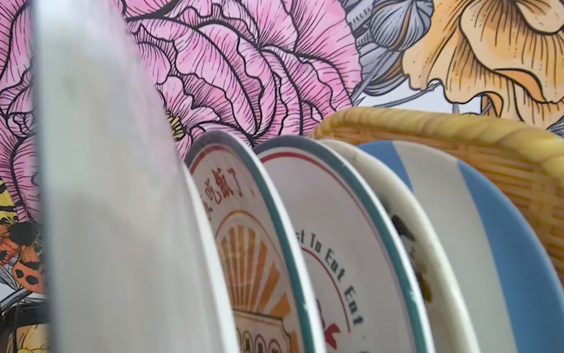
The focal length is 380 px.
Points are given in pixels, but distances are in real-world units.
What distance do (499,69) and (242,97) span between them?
22.6 cm

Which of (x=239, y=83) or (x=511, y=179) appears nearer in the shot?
(x=511, y=179)

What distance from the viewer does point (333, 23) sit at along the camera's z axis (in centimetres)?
32.9

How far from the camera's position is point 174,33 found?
0.302 m

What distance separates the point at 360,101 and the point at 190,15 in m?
0.159

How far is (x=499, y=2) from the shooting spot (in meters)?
0.354

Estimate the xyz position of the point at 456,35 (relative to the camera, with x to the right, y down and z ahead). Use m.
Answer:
(0.140, -0.106, 0.357)

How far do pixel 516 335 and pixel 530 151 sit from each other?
60 millimetres

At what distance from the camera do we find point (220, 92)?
0.328 m

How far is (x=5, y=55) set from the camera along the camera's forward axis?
278mm

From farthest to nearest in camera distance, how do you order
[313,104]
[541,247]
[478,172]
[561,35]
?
[561,35] → [313,104] → [478,172] → [541,247]

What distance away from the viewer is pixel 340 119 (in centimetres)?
23.7

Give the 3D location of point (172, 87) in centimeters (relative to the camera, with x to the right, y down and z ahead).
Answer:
(-9.3, -6.7, 31.7)

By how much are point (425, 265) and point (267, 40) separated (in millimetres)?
240

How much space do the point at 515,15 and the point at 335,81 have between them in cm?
15.2

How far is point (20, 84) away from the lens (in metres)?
0.287

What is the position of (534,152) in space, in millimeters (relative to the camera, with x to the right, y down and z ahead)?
(84, -7, 147)

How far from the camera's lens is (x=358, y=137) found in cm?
22.9

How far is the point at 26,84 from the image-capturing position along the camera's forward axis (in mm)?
288

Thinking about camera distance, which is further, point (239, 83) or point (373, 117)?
point (239, 83)

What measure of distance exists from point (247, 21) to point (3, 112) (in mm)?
210

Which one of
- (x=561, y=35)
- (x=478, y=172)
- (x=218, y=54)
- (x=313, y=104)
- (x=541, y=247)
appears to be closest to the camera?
(x=541, y=247)

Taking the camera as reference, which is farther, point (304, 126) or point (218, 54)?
point (304, 126)
